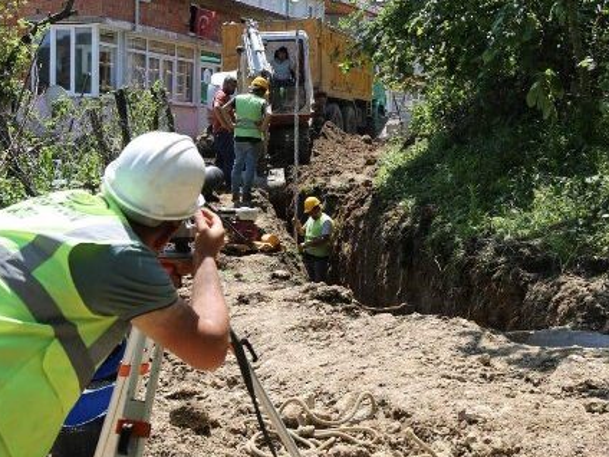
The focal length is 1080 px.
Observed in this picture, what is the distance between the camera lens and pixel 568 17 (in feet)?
37.7

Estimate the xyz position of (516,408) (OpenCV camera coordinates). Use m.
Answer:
(1.21, 1.03, 6.14)

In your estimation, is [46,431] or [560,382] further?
[560,382]

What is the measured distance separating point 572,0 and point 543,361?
3990mm

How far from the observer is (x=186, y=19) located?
34.7 meters

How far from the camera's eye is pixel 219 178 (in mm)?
3161

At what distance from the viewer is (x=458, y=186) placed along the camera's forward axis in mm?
14218

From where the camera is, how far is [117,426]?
3.10 metres

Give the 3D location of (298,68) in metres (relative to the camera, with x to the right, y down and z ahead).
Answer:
(-0.11, -2.67, 18.19)

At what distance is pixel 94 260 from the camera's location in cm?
234

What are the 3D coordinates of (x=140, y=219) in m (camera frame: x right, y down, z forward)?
(-0.39, -0.02, 2.58)

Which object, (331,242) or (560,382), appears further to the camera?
(331,242)

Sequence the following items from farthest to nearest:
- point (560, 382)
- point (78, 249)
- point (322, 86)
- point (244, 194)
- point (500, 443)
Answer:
point (322, 86) → point (244, 194) → point (560, 382) → point (500, 443) → point (78, 249)

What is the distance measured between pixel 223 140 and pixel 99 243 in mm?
14424

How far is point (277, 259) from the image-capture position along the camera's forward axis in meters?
13.8

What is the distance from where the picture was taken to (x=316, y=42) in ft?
74.3

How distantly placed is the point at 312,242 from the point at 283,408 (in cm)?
890

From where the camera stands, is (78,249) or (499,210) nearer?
(78,249)

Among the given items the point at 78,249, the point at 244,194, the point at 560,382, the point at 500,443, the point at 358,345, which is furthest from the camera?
the point at 244,194

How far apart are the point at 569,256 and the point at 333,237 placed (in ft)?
24.8

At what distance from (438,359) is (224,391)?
1532 mm

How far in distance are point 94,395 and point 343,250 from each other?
39.6 feet

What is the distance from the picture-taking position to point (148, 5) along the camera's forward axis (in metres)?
32.4
